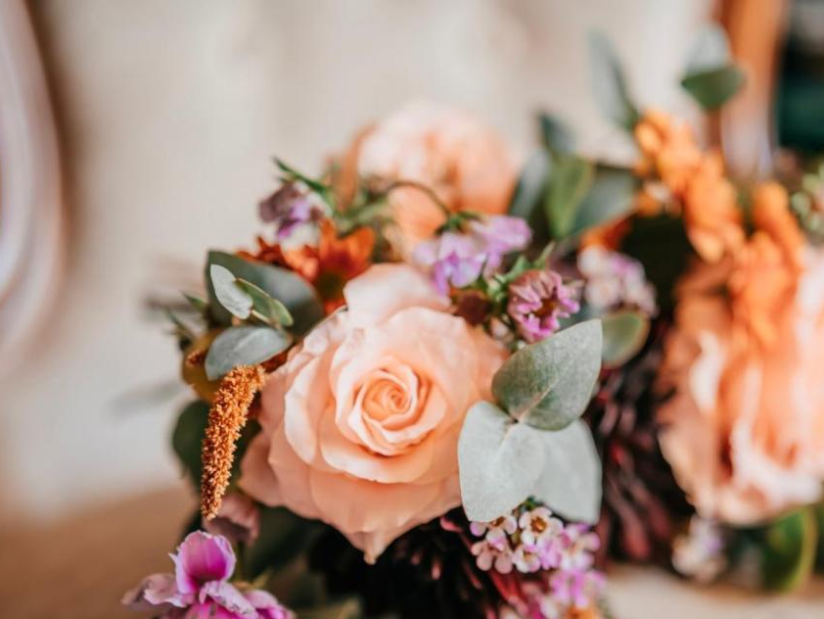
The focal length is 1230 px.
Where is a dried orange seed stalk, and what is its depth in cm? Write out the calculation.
Pixel: (225, 433)
Edge pixels: (204, 518), (244, 365)
Span in pixels = √((244 − 204)² + (518 − 365)²) = 158 px
Real span ≈ 4.4 cm
Depth = focal length × real span ÷ span in pixels = 1230 × 4.4 ÷ 158 = 34.3 cm
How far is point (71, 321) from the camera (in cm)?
59.1
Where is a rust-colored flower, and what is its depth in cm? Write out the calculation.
Pixel: (689, 184)
Edge pixels: (645, 115), (731, 254)
Span in pixels = √((731 − 645)² + (254 − 115)²) = 163 px
Real span ≈ 5.9 cm
Depth = focal length × real span ÷ span in pixels = 1230 × 5.9 ÷ 163 = 44.5 cm
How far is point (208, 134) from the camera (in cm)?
58.2
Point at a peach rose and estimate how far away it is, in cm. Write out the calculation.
Pixel: (372, 411)
Edge pixels: (314, 517), (436, 294)
Span in pixels = √((436 − 314)² + (517 − 294)²) = 254 px
Real span ≈ 7.5 cm
Depth = focal length × real span ÷ span in pixels = 1230 × 7.5 ÷ 254 = 36.3 cm
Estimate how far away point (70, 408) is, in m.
0.591
